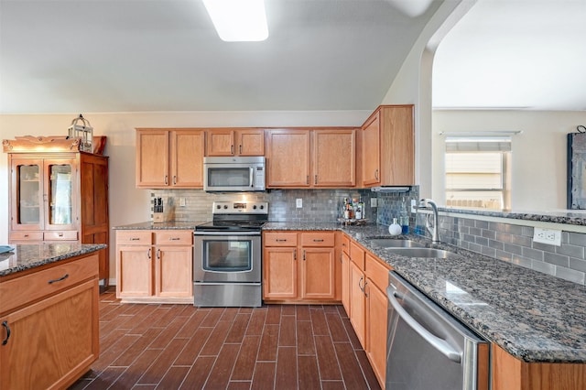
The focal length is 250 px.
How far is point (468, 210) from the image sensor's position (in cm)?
157

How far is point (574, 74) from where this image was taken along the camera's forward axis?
2762mm

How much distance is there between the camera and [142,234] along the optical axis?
9.36ft

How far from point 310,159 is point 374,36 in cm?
146

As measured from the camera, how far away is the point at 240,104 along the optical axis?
10.9 feet

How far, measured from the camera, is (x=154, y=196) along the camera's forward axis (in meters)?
3.53

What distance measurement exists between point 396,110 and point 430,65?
1.45 ft

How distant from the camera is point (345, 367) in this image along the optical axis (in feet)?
5.85

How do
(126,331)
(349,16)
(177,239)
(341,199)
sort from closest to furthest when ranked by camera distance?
(349,16) < (126,331) < (177,239) < (341,199)

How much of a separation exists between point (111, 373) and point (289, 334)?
1.34 m

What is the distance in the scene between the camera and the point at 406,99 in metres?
2.41

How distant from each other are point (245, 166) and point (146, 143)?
1322 millimetres

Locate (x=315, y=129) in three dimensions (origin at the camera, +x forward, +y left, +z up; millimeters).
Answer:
(3135, -286, 835)

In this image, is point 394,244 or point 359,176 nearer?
point 394,244

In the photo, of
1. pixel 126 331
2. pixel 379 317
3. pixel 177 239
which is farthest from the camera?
pixel 177 239

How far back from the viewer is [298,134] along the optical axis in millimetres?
3145

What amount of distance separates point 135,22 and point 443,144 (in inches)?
154

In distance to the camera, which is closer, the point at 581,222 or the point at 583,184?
the point at 581,222

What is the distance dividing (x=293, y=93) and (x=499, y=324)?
2.95 m

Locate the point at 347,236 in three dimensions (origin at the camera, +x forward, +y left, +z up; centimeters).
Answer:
(246, -55, -42)

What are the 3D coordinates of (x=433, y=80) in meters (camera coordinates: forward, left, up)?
(2.96, -1.69, 1.38)

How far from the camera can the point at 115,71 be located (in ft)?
8.70
